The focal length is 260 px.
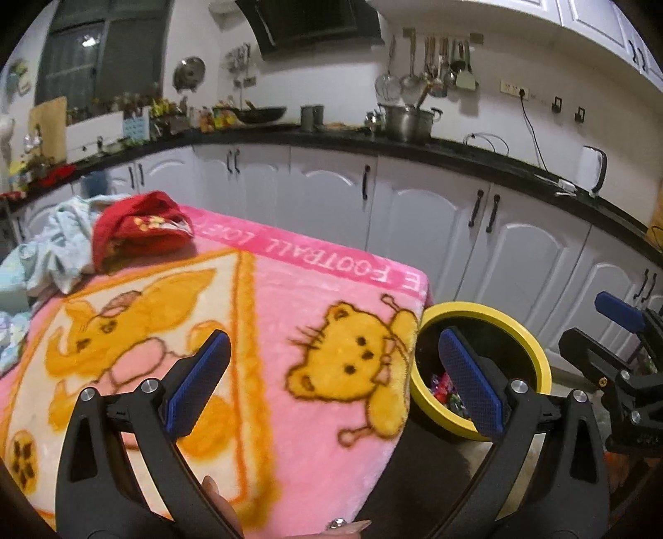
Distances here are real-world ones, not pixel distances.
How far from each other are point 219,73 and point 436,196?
6.941ft

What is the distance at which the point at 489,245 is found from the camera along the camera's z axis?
0.720m

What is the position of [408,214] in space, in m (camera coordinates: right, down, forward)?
(0.266, -0.171, 0.841)

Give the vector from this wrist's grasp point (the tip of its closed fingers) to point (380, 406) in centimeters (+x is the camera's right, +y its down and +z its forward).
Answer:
(4.7, 10.3, 8.6)

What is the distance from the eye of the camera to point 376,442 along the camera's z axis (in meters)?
0.185

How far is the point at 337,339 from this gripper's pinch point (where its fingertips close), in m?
0.170

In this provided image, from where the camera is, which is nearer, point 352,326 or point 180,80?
point 352,326

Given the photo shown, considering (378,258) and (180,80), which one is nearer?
(378,258)

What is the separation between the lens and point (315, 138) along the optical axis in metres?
0.890

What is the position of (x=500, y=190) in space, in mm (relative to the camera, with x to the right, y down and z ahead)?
(515, -223, 630)

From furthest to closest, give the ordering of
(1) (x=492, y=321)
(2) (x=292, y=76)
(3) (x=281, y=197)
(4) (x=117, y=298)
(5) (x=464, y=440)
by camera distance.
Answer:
(2) (x=292, y=76) > (3) (x=281, y=197) > (1) (x=492, y=321) > (4) (x=117, y=298) > (5) (x=464, y=440)

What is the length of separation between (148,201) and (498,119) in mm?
1398

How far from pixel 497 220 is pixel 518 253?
0.448 feet

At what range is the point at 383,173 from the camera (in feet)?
2.701

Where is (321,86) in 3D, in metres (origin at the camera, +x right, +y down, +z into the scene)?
(-0.058, -1.086, 1.296)

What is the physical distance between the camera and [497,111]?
879mm

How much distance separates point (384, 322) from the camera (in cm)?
31.9

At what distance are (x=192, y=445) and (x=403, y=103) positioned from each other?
1.484m

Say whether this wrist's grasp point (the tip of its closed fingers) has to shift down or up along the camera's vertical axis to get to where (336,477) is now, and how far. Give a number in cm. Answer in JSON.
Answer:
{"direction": "down", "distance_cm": 13.7}

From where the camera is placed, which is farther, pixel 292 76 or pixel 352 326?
pixel 292 76

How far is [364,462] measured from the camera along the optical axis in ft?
0.548

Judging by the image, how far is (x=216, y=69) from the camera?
1574 millimetres

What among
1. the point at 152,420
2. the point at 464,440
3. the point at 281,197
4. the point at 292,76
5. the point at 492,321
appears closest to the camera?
the point at 152,420

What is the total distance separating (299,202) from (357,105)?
2.333 ft

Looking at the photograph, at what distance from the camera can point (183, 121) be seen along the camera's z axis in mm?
1512

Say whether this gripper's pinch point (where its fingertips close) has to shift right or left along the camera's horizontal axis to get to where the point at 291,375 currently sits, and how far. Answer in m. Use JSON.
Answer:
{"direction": "left", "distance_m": 0.040}

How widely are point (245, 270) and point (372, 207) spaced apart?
618mm
